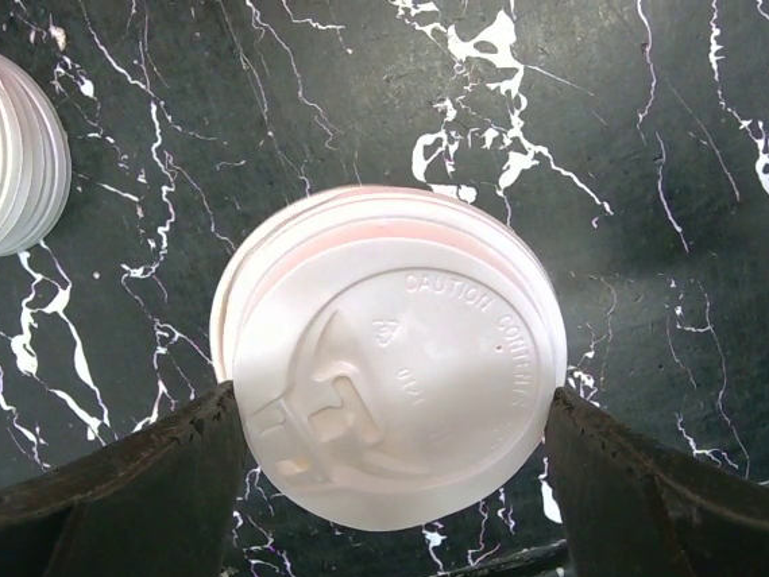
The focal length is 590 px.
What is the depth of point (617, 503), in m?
0.099
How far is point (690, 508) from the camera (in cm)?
7.5
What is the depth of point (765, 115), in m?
0.243
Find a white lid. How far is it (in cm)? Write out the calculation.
Pixel: (393, 360)
Endpoints: (240, 407), (560, 333)
Size in pixels = √((560 − 240)² + (407 − 333)²) = 328 px
Real size ≈ 7.9 cm
Distance = focal length × real size ÷ size in pixels = 590 × 7.9 ÷ 328 = 14.2 cm
